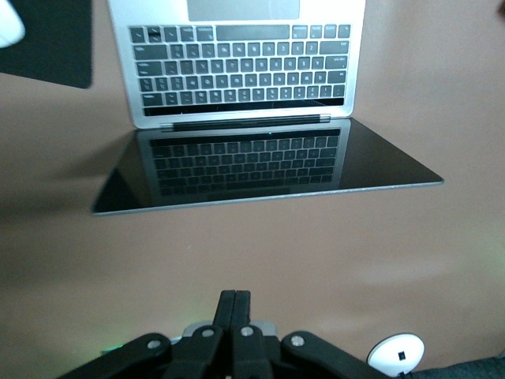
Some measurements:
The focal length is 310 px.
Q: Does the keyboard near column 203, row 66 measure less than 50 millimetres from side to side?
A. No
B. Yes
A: A.
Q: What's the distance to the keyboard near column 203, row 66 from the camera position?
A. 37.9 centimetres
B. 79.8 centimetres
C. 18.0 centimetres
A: A.
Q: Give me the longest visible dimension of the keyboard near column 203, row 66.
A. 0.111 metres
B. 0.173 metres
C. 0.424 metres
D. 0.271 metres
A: D.
